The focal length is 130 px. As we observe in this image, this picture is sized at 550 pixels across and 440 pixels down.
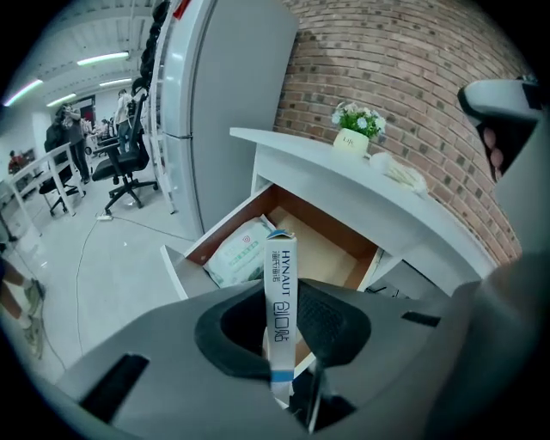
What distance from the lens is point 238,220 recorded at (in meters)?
0.312

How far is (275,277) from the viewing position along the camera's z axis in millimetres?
87

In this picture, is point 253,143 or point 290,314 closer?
point 290,314

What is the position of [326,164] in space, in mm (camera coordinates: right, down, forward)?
(54, -57, 126)

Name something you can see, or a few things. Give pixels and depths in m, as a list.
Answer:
- small box (281, 276): 0.087 m

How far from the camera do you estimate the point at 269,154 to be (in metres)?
0.238

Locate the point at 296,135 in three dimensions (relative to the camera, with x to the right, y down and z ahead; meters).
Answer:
(0.121, -0.508, 0.706)

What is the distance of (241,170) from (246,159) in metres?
0.071

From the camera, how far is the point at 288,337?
0.081 metres

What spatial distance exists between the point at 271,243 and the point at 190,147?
22.60 inches

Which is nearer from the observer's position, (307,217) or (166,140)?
(307,217)

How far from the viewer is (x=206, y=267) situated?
291mm

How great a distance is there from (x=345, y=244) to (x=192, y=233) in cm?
86.3

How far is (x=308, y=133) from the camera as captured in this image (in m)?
0.659

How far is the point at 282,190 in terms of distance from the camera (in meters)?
0.343

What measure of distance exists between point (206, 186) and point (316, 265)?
59.9 centimetres

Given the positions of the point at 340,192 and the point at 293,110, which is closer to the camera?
the point at 340,192

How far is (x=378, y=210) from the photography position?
0.153 m
